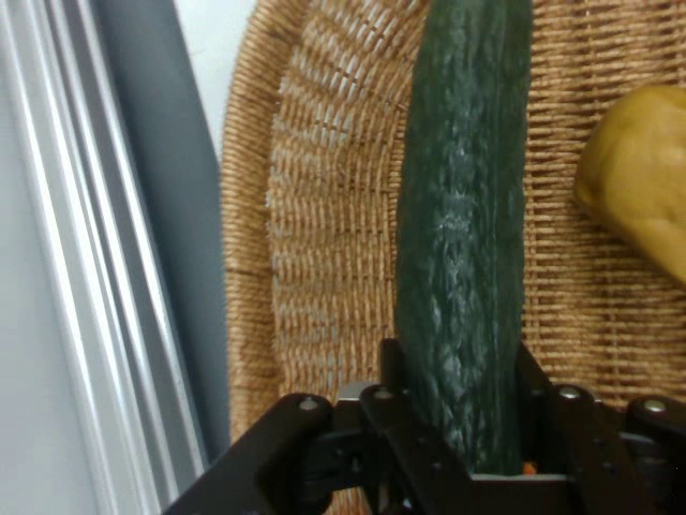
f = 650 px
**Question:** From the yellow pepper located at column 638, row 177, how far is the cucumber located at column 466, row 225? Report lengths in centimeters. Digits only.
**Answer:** 8.6

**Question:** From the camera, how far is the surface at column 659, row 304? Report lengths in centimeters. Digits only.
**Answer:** 24.5

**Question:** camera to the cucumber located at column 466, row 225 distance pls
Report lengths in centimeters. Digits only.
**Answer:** 15.0

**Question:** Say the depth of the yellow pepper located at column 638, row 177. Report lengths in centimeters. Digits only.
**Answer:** 20.5

